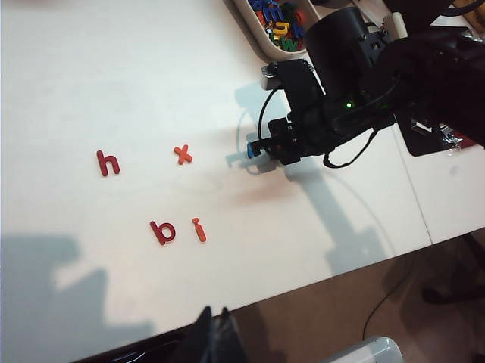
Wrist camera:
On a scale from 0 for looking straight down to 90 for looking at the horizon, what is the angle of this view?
28 degrees
